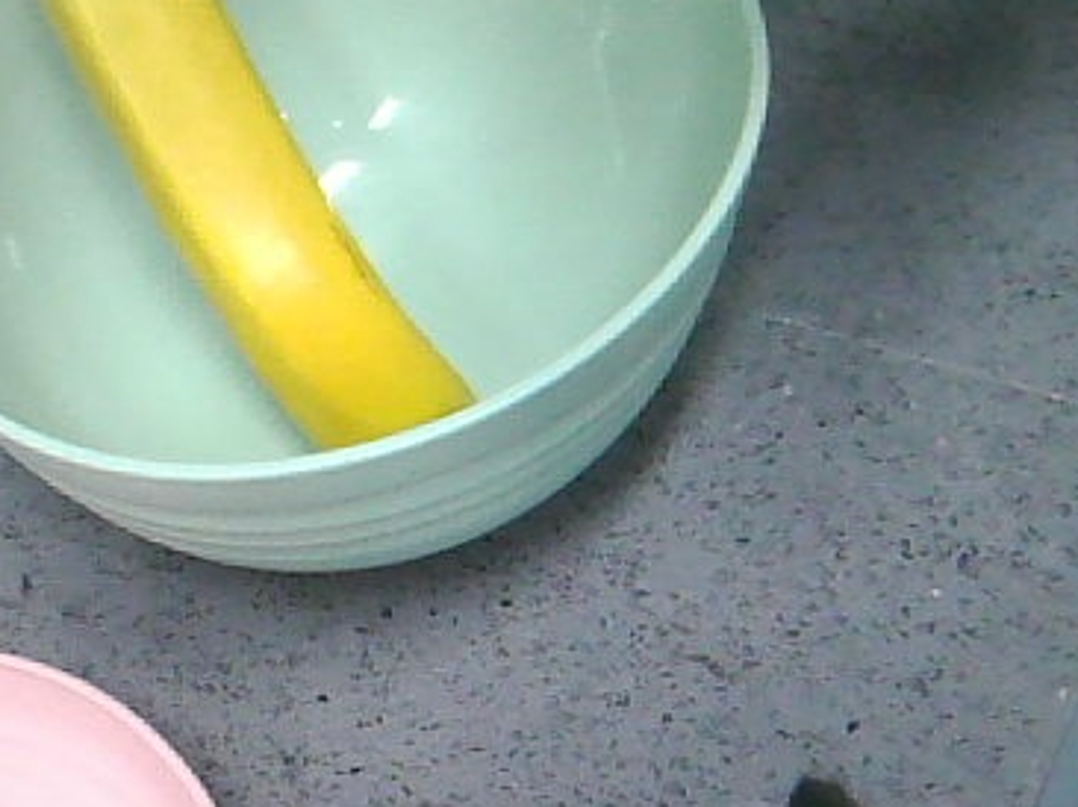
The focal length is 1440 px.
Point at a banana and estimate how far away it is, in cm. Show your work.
Pixel: (325, 331)
Endpoints: (175, 240), (304, 157)
Size in the image = sqrt((304 - 175)^2 + (240 - 157)^2) = 153 px
Actual size: about 3.7 cm
Depth = focal length * actual size / size in the image = 1440 * 3.7 / 153 = 34.8 cm
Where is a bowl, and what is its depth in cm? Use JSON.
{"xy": [528, 145], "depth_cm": 38.2}
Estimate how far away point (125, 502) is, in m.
0.286
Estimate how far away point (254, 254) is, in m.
0.346
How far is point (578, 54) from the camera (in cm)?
36.2
